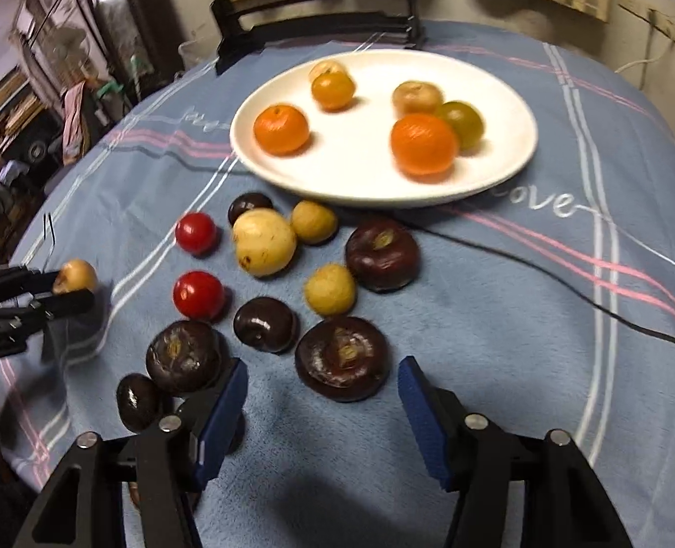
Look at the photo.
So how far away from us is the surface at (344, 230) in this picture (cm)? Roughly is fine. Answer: Looks like 19cm.
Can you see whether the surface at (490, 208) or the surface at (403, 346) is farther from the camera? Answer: The surface at (490, 208) sits farther back.
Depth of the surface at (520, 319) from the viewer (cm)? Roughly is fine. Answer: Maybe 14cm.
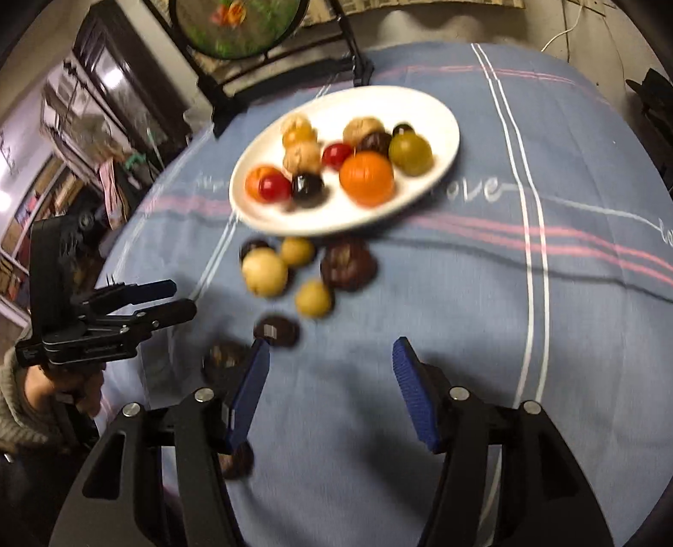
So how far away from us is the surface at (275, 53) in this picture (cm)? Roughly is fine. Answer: Looks like 37cm.
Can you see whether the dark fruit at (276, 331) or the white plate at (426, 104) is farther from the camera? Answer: The white plate sits farther back.
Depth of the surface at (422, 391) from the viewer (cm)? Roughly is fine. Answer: Maybe 8cm.
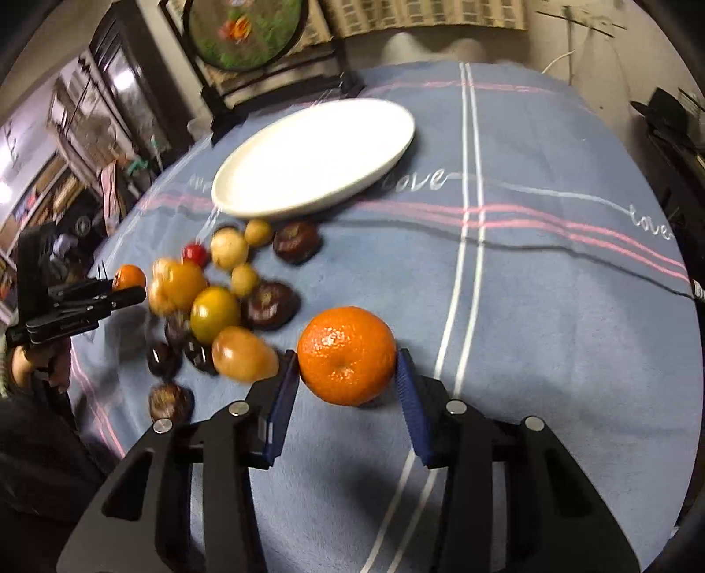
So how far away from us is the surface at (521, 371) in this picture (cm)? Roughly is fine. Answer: Looks like 12cm.
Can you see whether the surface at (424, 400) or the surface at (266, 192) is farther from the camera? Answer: The surface at (266, 192) sits farther back.
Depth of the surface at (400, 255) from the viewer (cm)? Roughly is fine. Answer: Maybe 19cm.
